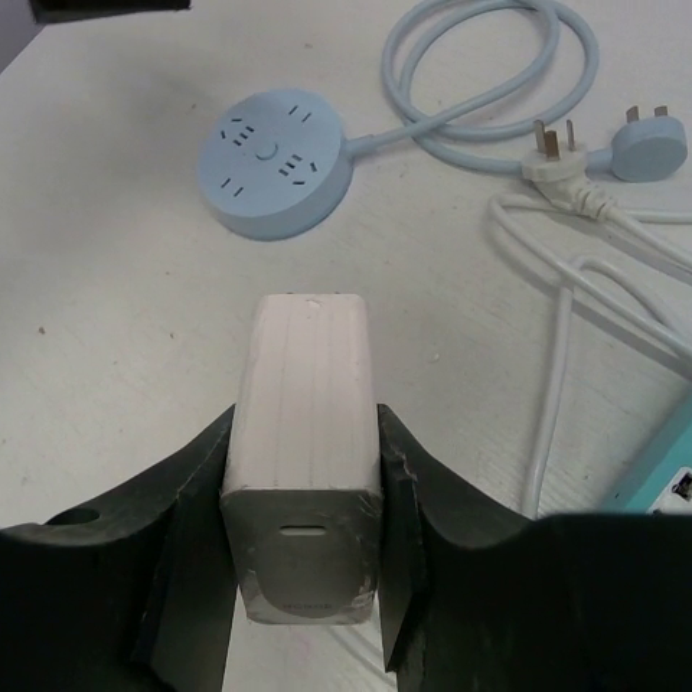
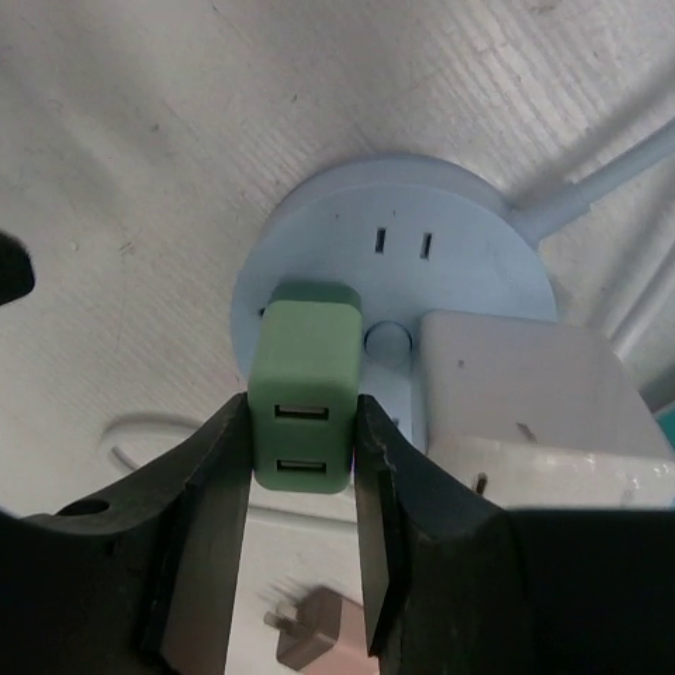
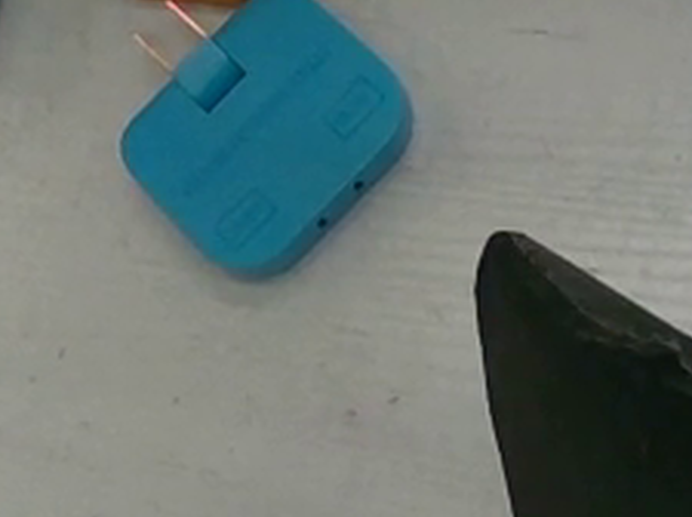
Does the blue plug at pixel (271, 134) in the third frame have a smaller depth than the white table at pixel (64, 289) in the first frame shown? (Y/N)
Y
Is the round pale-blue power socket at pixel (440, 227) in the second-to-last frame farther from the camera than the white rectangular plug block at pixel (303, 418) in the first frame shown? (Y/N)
Y
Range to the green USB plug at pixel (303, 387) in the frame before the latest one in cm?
12.8 cm
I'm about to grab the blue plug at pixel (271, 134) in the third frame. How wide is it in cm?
6.4 cm
